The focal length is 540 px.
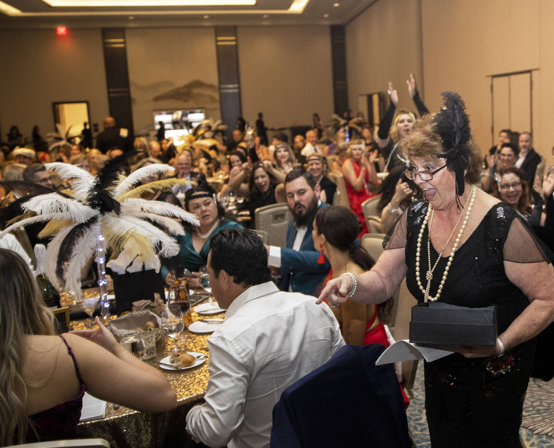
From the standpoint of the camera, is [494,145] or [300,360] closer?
[300,360]

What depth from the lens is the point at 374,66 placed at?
15.4 m

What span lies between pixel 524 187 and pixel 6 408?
143 inches

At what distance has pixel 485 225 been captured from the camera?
1.65 m

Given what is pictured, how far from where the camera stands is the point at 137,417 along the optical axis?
1.77 metres

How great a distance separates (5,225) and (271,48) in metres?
16.0

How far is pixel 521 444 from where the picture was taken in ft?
5.93

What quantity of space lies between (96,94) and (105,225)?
616 inches

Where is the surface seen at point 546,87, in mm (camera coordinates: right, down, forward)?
(4096, -2073, 8141)

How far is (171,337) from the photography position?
219 centimetres

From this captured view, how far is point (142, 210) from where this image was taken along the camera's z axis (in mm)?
2499

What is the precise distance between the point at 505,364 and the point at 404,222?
564 millimetres

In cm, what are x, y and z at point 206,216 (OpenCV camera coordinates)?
(-47, -5, 355)

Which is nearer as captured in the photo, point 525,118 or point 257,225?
point 257,225

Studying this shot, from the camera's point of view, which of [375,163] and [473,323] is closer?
[473,323]

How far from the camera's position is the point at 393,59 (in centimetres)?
1377

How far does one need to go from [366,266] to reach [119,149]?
868 centimetres

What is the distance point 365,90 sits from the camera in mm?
16480

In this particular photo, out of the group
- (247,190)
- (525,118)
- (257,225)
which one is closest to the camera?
(257,225)

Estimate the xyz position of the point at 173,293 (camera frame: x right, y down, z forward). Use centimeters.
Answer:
(-46, 31, 238)

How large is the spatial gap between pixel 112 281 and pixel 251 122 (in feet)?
49.4

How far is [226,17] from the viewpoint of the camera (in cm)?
1614

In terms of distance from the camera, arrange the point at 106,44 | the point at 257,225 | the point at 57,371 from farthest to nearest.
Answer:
the point at 106,44, the point at 257,225, the point at 57,371
